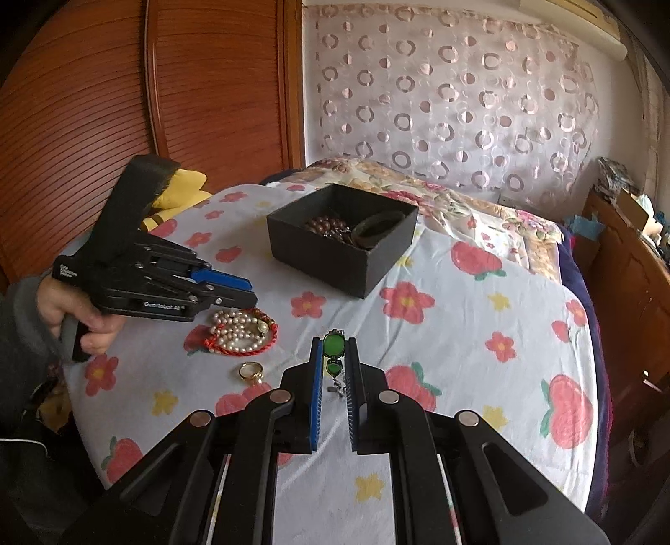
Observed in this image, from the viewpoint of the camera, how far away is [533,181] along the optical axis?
1.39m

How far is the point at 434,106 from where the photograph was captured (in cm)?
146.4

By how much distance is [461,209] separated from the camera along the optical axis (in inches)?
40.16

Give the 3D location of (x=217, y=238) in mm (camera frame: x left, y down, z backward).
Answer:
(171, -65, -347)

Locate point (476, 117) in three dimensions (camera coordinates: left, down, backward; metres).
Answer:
(-1.020, -1.187, -1.362)

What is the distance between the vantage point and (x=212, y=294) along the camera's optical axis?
0.19m

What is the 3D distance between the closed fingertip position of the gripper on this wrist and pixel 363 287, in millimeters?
118

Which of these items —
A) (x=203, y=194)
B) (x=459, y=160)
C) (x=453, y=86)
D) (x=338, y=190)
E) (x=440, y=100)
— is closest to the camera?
(x=338, y=190)

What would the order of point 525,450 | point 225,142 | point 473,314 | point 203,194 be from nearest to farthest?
point 525,450, point 473,314, point 203,194, point 225,142

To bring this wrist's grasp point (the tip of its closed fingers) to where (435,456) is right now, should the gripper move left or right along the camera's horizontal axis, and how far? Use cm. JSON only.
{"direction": "right", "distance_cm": 2.5}

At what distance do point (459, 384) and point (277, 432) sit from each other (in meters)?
0.17

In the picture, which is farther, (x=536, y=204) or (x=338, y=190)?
(x=536, y=204)

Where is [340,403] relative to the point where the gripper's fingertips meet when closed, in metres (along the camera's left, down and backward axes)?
(-0.003, 0.052, -0.046)

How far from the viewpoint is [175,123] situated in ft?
2.16

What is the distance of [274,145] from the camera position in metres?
1.17

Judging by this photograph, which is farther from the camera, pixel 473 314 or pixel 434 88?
pixel 434 88

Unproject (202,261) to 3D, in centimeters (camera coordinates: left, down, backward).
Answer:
(12.8, -2.0, -22.6)

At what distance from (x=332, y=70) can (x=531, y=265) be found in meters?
2.03

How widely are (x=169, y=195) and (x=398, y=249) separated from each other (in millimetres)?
668

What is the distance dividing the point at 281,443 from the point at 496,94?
82.28 inches

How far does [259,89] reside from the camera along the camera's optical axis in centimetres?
91.3

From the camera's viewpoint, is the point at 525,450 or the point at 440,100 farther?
the point at 440,100

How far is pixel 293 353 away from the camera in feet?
0.68

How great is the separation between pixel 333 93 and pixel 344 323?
87.29 inches

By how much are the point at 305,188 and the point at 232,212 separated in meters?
0.71

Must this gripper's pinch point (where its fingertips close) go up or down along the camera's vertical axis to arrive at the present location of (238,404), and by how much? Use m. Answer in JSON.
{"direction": "down", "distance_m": 0.056}

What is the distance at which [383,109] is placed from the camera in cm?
166.4
